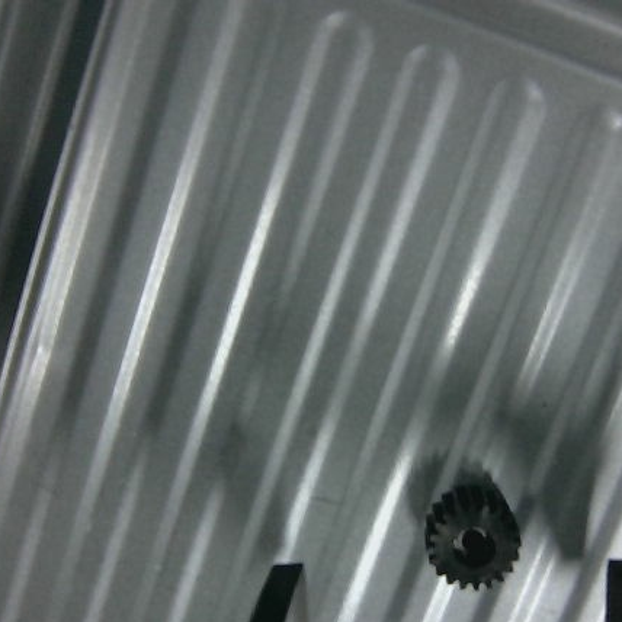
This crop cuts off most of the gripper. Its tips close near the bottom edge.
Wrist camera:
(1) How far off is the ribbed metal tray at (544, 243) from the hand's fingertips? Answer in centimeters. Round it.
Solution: Roughly 8 centimeters.
